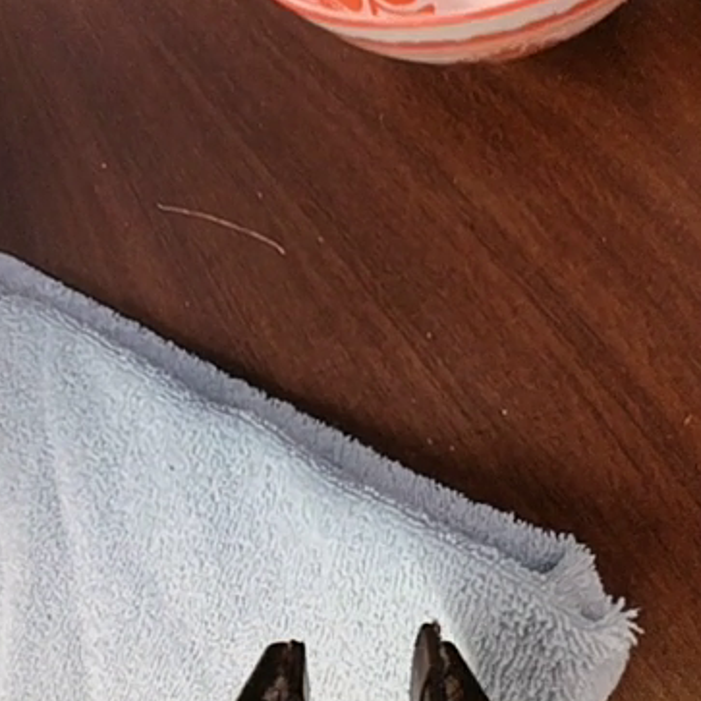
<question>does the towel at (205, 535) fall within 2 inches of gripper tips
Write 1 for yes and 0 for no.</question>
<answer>0</answer>
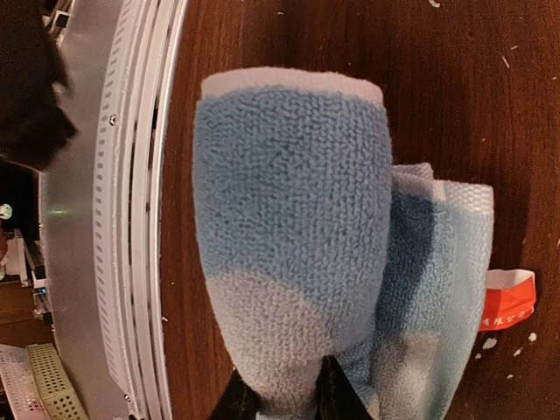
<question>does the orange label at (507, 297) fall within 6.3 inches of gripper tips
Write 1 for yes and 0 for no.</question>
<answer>1</answer>
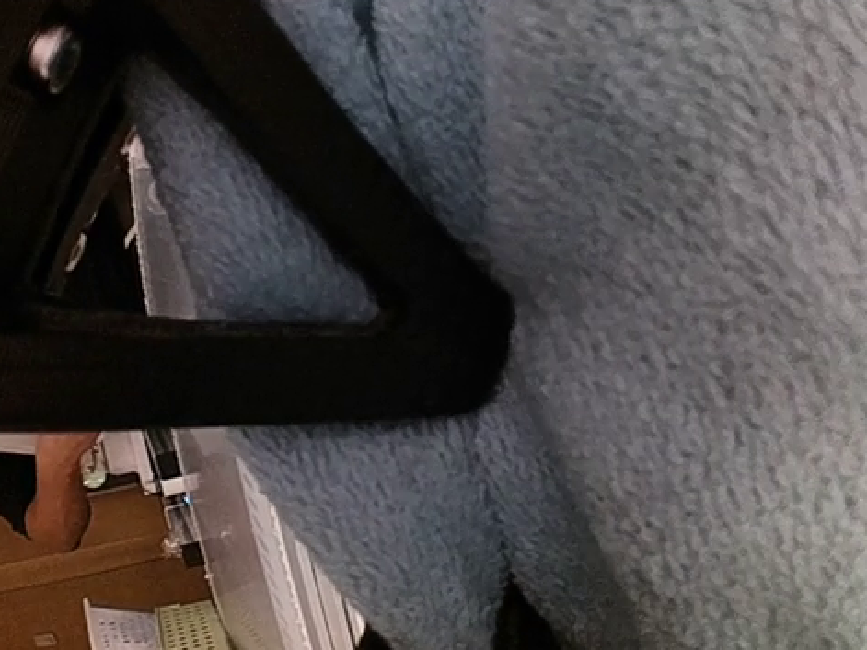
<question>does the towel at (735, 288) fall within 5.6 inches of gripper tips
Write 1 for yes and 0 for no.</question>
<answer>1</answer>
